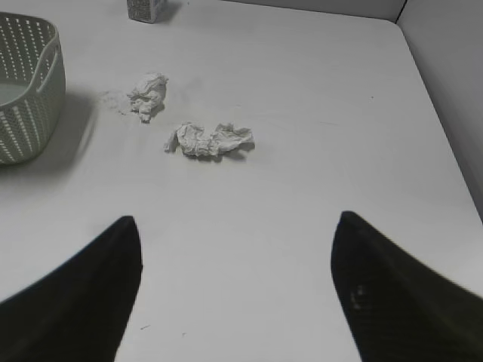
What's the straight-line gap from fingertip to the white tissue wad near (x=190, y=137)? Answer in a sentence. I'd put it at 11.7 inches.
